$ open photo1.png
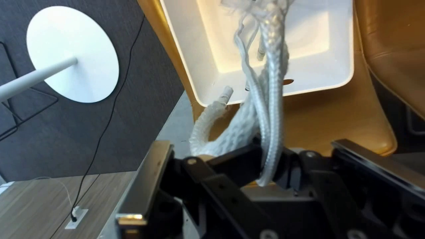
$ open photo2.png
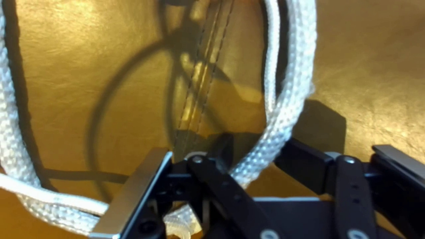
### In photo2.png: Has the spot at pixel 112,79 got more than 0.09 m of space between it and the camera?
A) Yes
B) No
A

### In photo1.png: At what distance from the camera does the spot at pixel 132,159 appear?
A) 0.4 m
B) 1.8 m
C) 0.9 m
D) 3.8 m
B

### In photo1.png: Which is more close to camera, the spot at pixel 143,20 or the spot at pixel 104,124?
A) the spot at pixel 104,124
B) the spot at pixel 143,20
B

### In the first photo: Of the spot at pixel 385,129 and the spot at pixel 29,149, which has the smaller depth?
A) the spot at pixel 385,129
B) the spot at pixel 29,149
A

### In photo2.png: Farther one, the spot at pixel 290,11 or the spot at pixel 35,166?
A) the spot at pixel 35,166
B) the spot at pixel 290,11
A

